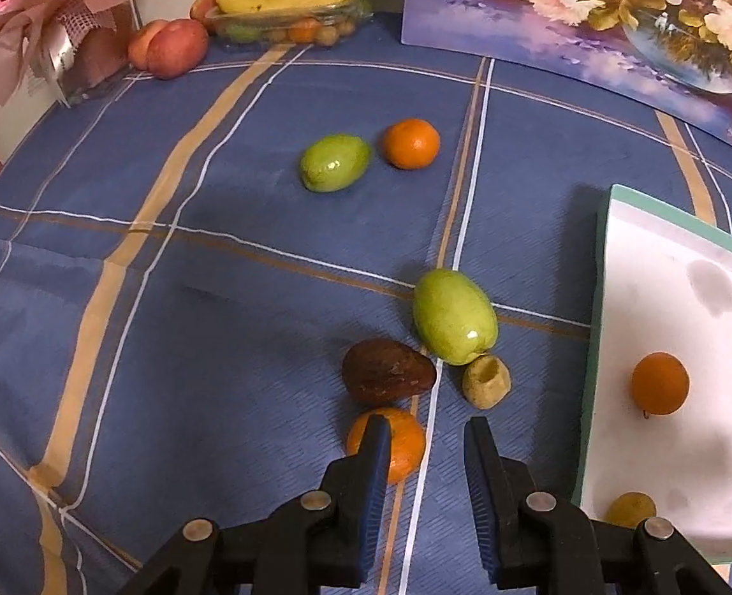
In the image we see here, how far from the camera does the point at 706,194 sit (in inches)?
9.56

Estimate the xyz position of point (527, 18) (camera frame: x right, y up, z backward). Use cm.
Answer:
(14.9, 28.9, -29.8)

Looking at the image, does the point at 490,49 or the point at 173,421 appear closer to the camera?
the point at 173,421

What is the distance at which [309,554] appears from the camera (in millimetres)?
60

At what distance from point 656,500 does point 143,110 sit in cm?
55.5

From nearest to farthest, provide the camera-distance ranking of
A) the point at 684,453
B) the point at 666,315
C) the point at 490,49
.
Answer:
the point at 684,453, the point at 666,315, the point at 490,49

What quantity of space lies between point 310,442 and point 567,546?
5.95 inches

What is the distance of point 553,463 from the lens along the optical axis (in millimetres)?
172

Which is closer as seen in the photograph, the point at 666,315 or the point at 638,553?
the point at 638,553

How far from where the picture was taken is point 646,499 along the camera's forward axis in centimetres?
14.0

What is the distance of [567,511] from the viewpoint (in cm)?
6.4

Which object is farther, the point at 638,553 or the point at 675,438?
the point at 675,438

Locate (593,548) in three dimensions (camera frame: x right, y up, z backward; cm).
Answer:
(4.0, -4.6, -5.2)

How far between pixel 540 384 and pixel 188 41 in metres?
0.480

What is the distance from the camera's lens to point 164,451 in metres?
0.189

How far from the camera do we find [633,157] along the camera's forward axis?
0.266 metres

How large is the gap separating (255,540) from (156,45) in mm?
487

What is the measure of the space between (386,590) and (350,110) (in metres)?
0.332

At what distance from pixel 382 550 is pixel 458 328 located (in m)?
0.115

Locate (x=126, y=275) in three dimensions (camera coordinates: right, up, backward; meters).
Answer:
(-0.173, 0.018, -0.243)

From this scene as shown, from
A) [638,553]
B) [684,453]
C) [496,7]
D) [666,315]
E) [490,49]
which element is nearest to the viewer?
[638,553]

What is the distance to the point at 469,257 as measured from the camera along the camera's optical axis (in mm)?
231

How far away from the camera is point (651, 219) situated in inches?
8.74
